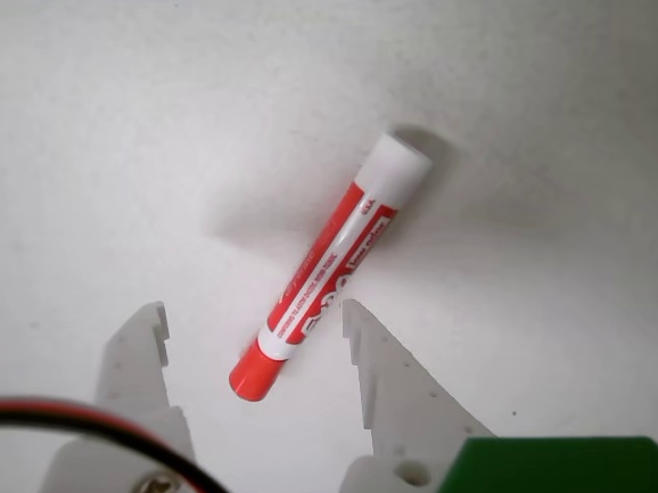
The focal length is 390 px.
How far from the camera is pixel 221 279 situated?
13.9 cm

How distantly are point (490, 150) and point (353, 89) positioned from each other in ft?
0.15

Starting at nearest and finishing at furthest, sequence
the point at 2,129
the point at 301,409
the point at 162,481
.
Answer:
the point at 162,481 → the point at 2,129 → the point at 301,409

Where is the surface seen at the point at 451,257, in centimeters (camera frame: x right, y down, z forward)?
(4.2, 0.4, 13.7)

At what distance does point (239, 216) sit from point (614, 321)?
0.14m

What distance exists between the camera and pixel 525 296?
0.474 ft

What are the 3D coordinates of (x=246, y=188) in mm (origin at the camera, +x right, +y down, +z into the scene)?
(-26, -18, 124)

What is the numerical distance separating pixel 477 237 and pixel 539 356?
62mm

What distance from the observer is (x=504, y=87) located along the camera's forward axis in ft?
0.37

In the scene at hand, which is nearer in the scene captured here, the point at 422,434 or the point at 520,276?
the point at 422,434

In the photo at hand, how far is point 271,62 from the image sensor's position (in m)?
0.11

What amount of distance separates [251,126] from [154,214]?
0.04 m

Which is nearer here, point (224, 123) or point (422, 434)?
point (422, 434)

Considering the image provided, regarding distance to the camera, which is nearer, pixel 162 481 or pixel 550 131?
pixel 162 481

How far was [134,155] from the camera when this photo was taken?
0.391 ft

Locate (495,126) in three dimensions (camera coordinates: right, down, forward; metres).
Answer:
(0.049, -0.035, 0.118)

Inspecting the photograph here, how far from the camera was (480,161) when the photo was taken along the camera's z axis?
0.12m

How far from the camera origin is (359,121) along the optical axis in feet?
0.38

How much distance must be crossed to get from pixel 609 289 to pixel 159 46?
166mm

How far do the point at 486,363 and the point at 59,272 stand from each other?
162mm

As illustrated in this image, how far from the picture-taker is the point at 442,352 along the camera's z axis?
15.5 cm

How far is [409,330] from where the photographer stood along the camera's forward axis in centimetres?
15.0

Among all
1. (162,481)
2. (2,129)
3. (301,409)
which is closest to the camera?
(162,481)
